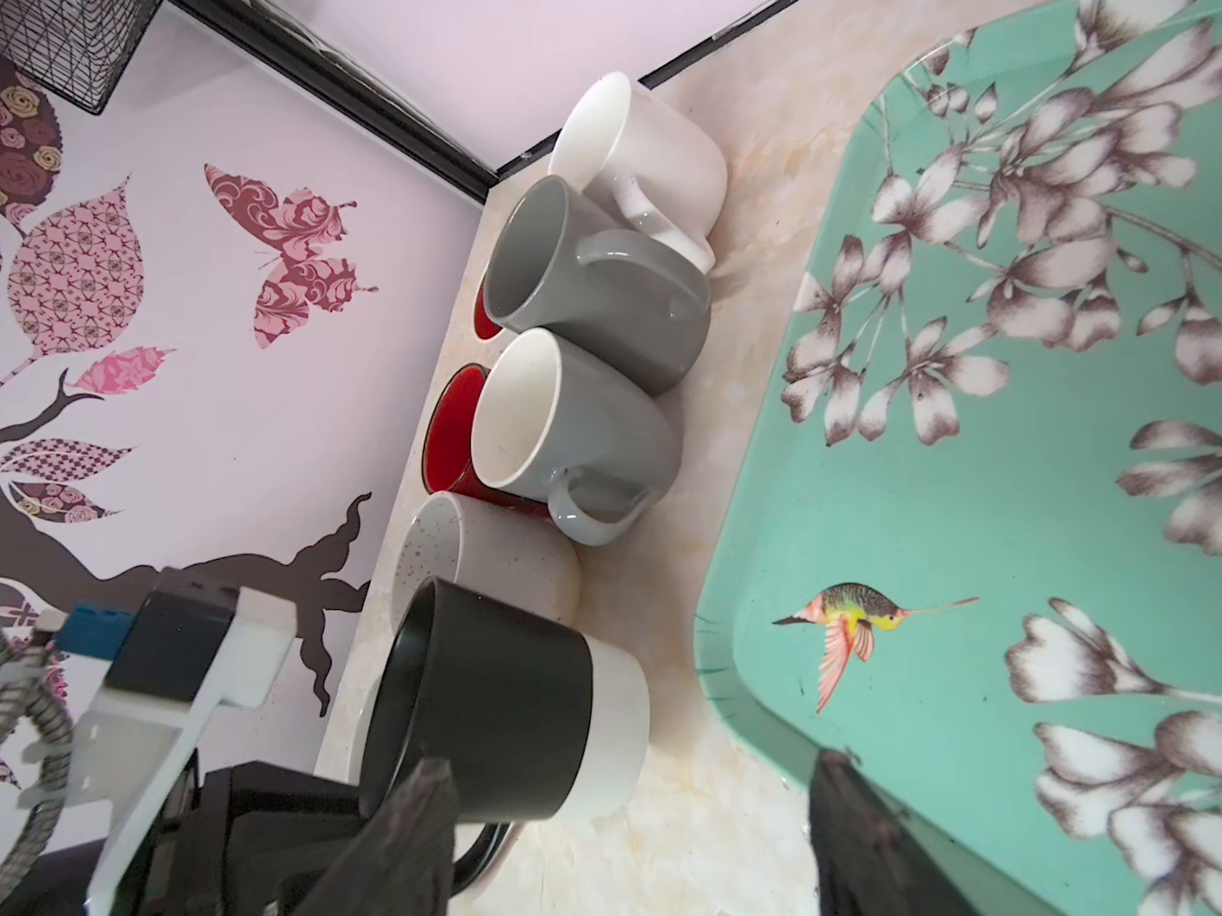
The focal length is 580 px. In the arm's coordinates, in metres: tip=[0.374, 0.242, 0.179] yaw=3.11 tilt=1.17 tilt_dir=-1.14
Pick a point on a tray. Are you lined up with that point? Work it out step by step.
Tray: at (1119, 413)
Where the gripper would land, going straight down: (985, 801)
Gap right in the image: about 0.073 m
Gap up in the image: about 0.105 m
Image right, in the arm's axes = (cos(yaw), sin(yaw)) = (cos(3.11), sin(3.11)) = (-1.000, 0.032)
Image up, in the arm's axes = (-sin(yaw), cos(yaw)) = (-0.032, -1.000)
Move = gap right * image right + gap up * image up = 0.073 * (-1.000, 0.032) + 0.105 * (-0.032, -1.000) = (-0.076, -0.103) m
New position = tip + move = (0.374, 0.242) + (-0.076, -0.103) = (0.298, 0.139) m
Length of the move = sqrt((-0.076)^2 + (-0.103)^2) = 0.128 m
Lined up (within 0.02 m)? 0.128 >= 0.02, so no
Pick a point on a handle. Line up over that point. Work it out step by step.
Handle: at (642, 212)
Where the gripper would land, going straight down: (985, 801)
Gap right in the image: about -0.074 m
Gap up in the image: about 0.263 m
Image right, in the arm's axes = (cos(yaw), sin(yaw)) = (cos(3.11), sin(3.11)) = (-1.000, 0.032)
Image up, in the arm's axes = (-sin(yaw), cos(yaw)) = (-0.032, -1.000)
Move = gap right * image right + gap up * image up = -0.074 * (-1.000, 0.032) + 0.263 * (-0.032, -1.000) = (0.066, -0.265) m
New position = tip + move = (0.374, 0.242) + (0.066, -0.265) = (0.440, -0.023) m
Length of the move = sqrt(0.066^2 + (-0.265)^2) = 0.273 m
Lined up already (within 0.02 m)? 0.273 >= 0.02, so no
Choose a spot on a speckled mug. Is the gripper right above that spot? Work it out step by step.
Speckled mug: at (504, 554)
Where the gripper would land, going straight down: (985, 801)
Gap right in the image: about -0.202 m
Gap up in the image: about 0.116 m
Image right, in the arm's axes = (cos(yaw), sin(yaw)) = (cos(3.11), sin(3.11)) = (-1.000, 0.032)
Image up, in the arm's axes = (-sin(yaw), cos(yaw)) = (-0.032, -1.000)
Move = gap right * image right + gap up * image up = -0.202 * (-1.000, 0.032) + 0.116 * (-0.032, -1.000) = (0.198, -0.122) m
New position = tip + move = (0.374, 0.242) + (0.198, -0.122) = (0.572, 0.120) m
Length of the move = sqrt(0.198^2 + (-0.122)^2) = 0.233 m
Lined up (within 0.02 m)? 0.233 >= 0.02, so no
